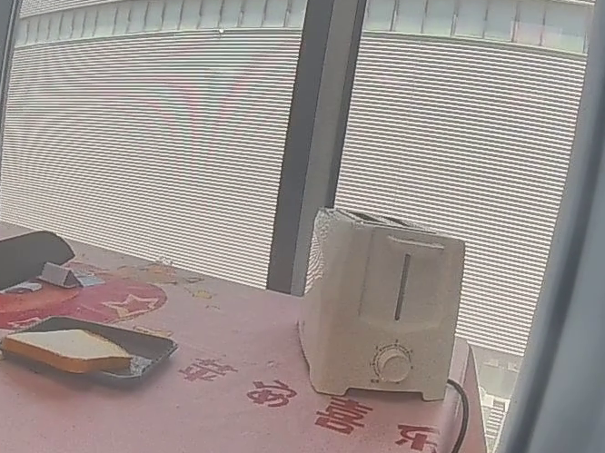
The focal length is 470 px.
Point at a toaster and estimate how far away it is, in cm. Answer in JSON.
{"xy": [382, 279], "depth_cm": 41.7}
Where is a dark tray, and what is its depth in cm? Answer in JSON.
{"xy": [146, 351], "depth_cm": 43.4}
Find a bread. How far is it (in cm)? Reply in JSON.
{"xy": [74, 351], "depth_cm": 35.5}
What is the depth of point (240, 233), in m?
1.175
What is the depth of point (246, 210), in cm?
115.8
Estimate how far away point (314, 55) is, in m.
0.960
